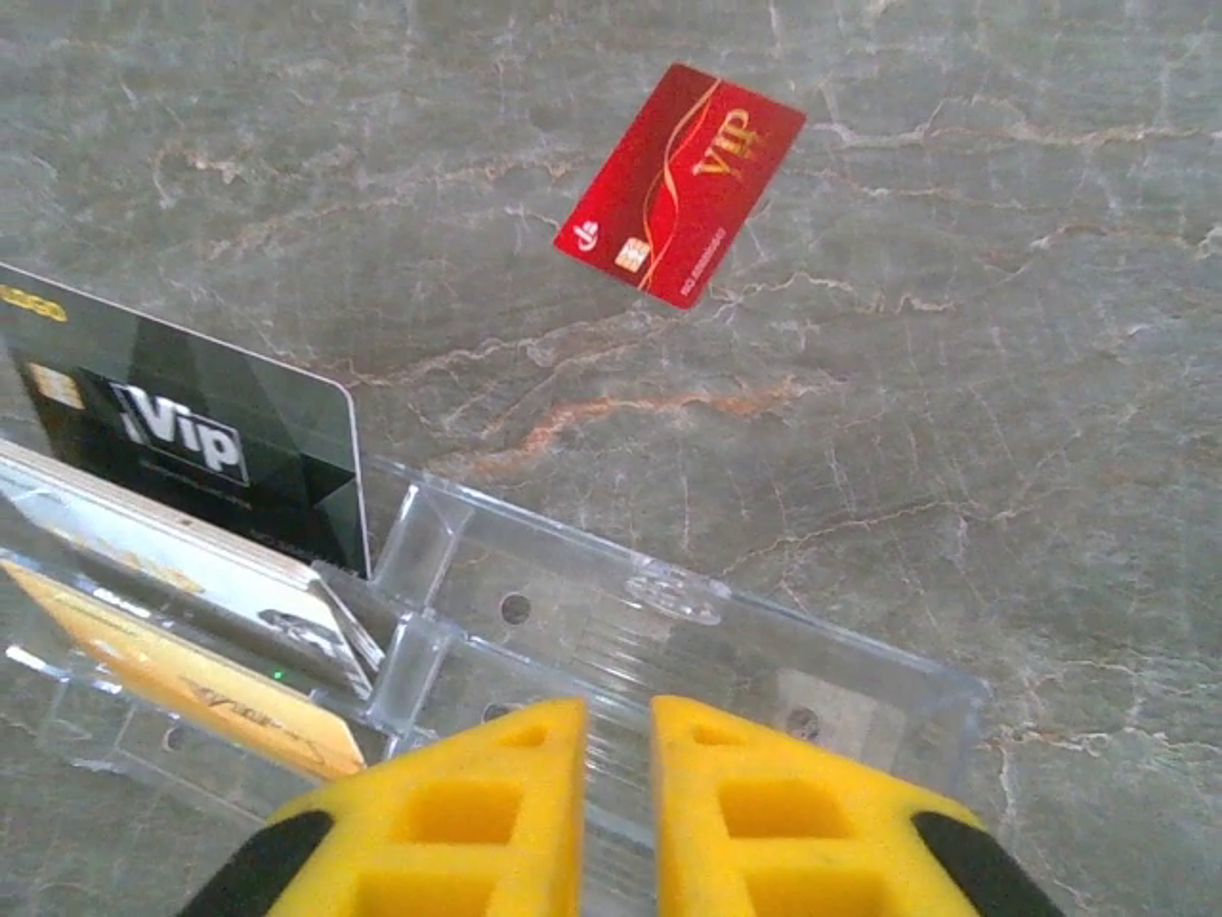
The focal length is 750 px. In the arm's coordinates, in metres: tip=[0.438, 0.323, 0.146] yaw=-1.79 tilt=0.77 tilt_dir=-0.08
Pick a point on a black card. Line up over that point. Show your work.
Black card: at (191, 440)
Where the gripper would land: (677, 707)
Offset right in the picture ≈ -0.089 m
Offset up in the picture ≈ 0.052 m
Picture right, in the arm's axes = (cos(yaw), sin(yaw)) = (cos(-1.79), sin(-1.79)) = (-0.217, -0.976)
Picture up, in the arm's axes = (-sin(yaw), cos(yaw)) = (0.976, -0.217)
Move = offset right × picture right + offset up × picture up = -0.089 × (-0.217, -0.976) + 0.052 × (0.976, -0.217) = (0.070, 0.076) m
Target = tip + move = (0.438, 0.323) + (0.070, 0.076) = (0.508, 0.399) m
Length of the move = √(0.070² + 0.076²) = 0.103 m
Lined up to begin with (within 0.02 m)? 0.103 ≥ 0.02, so no
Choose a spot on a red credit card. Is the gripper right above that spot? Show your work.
Red credit card: at (682, 184)
Where the gripper would land: (677, 707)
Offset right in the picture ≈ 0.005 m
Offset up in the picture ≈ 0.169 m
Picture right, in the arm's axes = (cos(yaw), sin(yaw)) = (cos(-1.79), sin(-1.79)) = (-0.217, -0.976)
Picture up, in the arm's axes = (-sin(yaw), cos(yaw)) = (0.976, -0.217)
Move = offset right × picture right + offset up × picture up = 0.005 × (-0.217, -0.976) + 0.169 × (0.976, -0.217) = (0.164, -0.042) m
Target = tip + move = (0.438, 0.323) + (0.164, -0.042) = (0.602, 0.281) m
Length of the move = √(0.164² + (-0.042)²) = 0.169 m
Lined up (within 0.02 m)? 0.169 ≥ 0.02, so no
